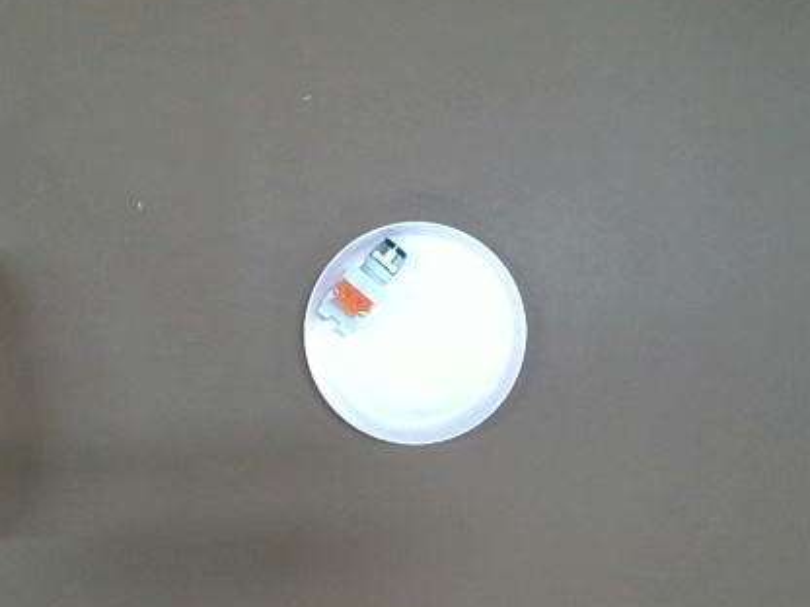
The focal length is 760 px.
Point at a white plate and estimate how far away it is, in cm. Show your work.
Location: (429, 364)
Endpoints: (336, 412), (493, 255)
Apparent size = √((493 - 336)² + (412 - 255)²) = 222 px
Actual size ≈ 18.4 cm
Depth = focal length × actual size / apparent size = 760 × 18.4 / 222 = 63.0 cm
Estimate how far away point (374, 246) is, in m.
0.620
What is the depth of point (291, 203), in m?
0.633
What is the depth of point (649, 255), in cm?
62.8
